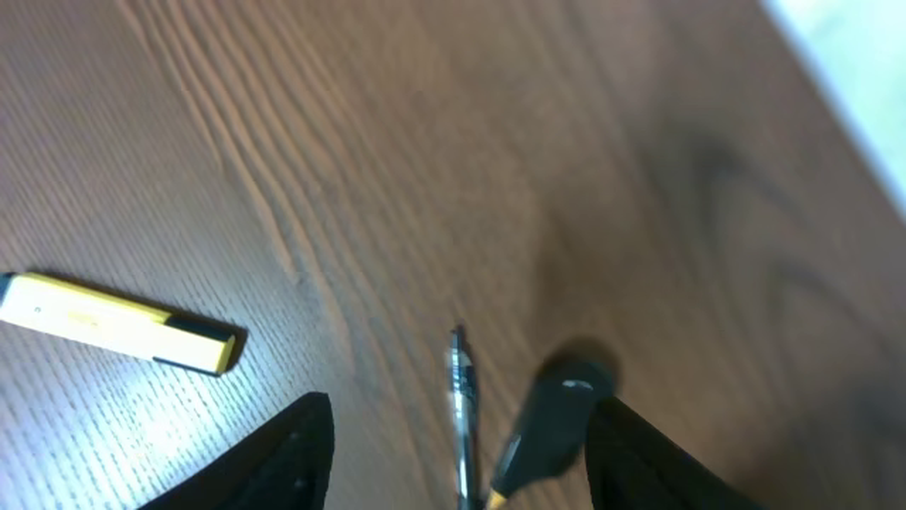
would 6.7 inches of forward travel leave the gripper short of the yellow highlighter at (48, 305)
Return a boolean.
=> False
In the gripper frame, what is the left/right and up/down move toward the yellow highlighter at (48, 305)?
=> 8.0 inches left and 2.0 inches down
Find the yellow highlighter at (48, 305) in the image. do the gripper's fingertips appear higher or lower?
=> Lower
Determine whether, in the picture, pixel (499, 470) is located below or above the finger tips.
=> Below
